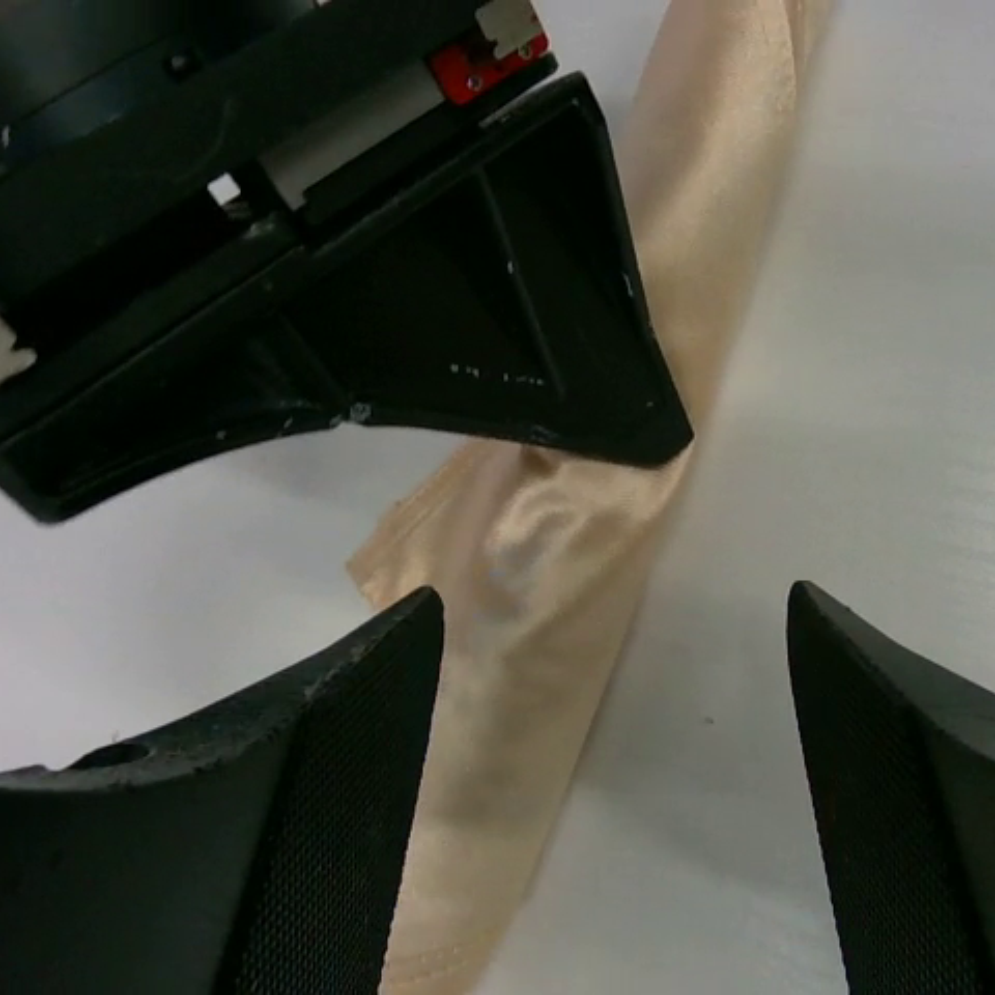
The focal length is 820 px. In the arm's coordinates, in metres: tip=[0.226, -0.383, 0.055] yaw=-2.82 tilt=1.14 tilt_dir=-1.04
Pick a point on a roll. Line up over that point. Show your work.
Roll: at (544, 560)
Going straight down, the gripper lands at: (686, 617)
Gap right in the image: about -0.021 m
Gap up in the image: about 0.011 m
Image right, in the arm's axes = (cos(yaw), sin(yaw)) = (cos(-2.82), sin(-2.82)) = (-0.949, -0.316)
Image up, in the arm's axes = (-sin(yaw), cos(yaw)) = (0.316, -0.949)
Move = gap right * image right + gap up * image up = -0.021 * (-0.949, -0.316) + 0.011 * (0.316, -0.949) = (0.023, -0.004) m
New position = tip + move = (0.226, -0.383) + (0.023, -0.004) = (0.249, -0.387) m
Length of the move = sqrt(0.023^2 + (-0.004)^2) = 0.023 m
Lined up before moving (within 0.02 m)? 0.023 >= 0.02, so no
